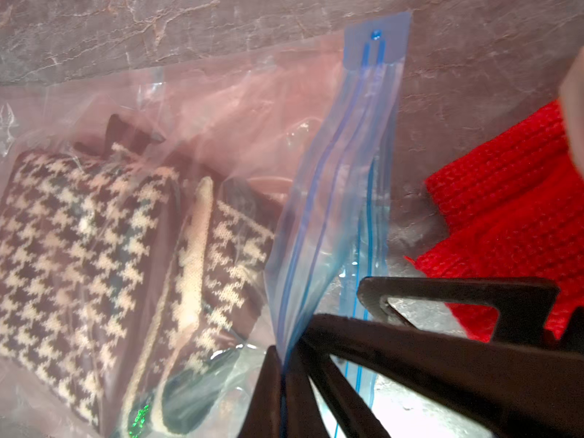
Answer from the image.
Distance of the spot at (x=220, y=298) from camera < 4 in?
nope
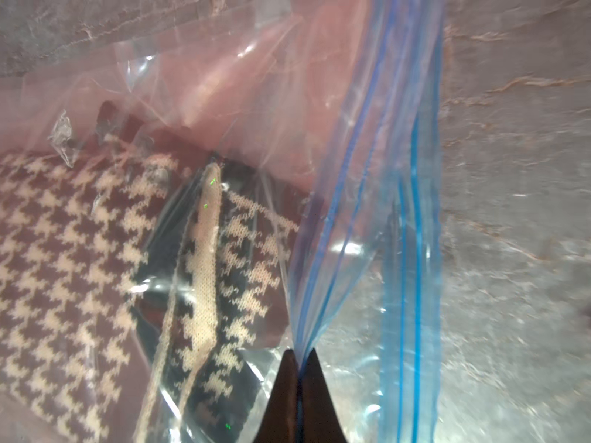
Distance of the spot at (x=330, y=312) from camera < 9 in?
yep
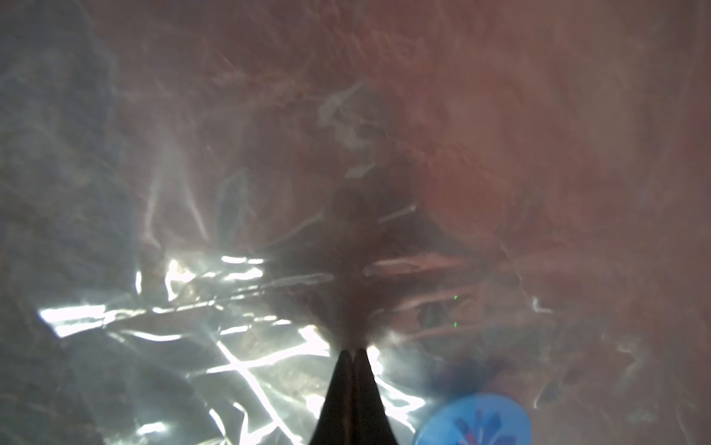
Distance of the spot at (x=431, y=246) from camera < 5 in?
yep
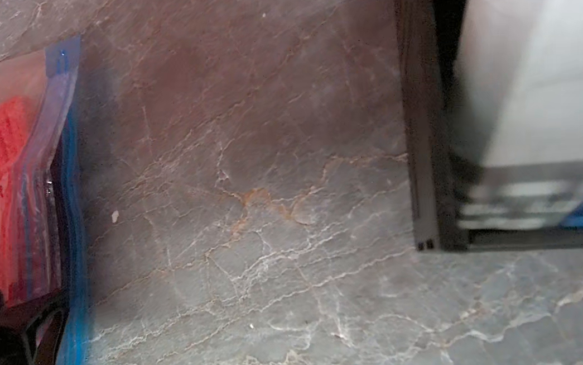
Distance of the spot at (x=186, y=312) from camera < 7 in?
nope
